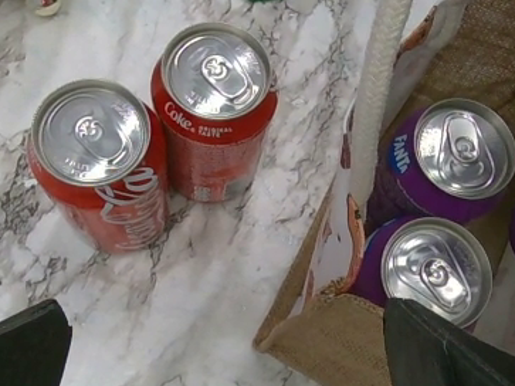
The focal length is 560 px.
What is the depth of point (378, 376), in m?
0.28
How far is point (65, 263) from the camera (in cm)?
35.2
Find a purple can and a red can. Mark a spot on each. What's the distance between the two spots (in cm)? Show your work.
Purple can: pixel (447, 165), depth: about 27.1 cm
Red can: pixel (213, 94), depth: about 26.7 cm
Gap across the image: about 11.9 cm
Depth gap = 27.1 - 26.7 = 0.4 cm
Total distance = sqrt(gap across the image^2 + depth gap^2) = sqrt(11.9^2 + 0.4^2) = 11.9 cm
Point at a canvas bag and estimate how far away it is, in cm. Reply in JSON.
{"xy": [504, 44], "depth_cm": 31.9}
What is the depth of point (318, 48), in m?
0.41
